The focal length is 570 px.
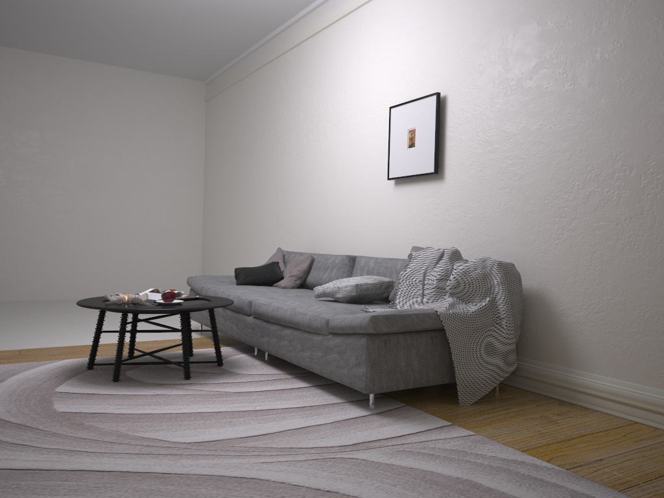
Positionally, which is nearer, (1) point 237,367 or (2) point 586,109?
(2) point 586,109

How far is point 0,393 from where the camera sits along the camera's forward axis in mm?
2972

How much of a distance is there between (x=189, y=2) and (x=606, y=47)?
14.1ft

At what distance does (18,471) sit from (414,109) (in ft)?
10.8

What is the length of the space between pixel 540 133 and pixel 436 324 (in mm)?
1316

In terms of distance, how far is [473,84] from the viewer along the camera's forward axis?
3827 millimetres

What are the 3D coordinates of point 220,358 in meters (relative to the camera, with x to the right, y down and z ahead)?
(-0.88, 0.71, 3.75)

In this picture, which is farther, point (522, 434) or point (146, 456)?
point (522, 434)

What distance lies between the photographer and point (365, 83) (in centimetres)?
494

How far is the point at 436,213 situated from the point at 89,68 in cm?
595

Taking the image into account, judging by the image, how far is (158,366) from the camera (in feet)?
12.1

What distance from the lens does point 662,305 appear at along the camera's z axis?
2.73m

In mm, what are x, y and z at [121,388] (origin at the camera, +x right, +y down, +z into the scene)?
(-1274, 760, 3138)

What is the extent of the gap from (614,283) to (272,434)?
185 cm

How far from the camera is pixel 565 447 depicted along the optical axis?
7.98 feet

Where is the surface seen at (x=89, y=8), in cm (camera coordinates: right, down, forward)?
(-275, -250, 596)

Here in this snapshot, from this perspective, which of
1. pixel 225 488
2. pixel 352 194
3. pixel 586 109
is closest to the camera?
pixel 225 488

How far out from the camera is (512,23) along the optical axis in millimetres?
3551

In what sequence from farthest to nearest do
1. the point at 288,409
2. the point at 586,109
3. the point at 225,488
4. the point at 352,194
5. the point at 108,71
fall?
the point at 108,71, the point at 352,194, the point at 586,109, the point at 288,409, the point at 225,488

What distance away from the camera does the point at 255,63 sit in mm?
7004

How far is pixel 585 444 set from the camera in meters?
2.47

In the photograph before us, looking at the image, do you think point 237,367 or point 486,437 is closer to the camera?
point 486,437

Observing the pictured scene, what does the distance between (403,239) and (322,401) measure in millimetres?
1773
